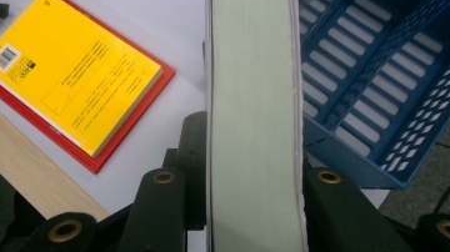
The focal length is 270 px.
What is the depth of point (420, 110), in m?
0.34
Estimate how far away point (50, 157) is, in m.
0.37
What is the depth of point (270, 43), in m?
0.07
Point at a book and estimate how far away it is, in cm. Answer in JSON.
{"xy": [79, 80], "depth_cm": 36.2}
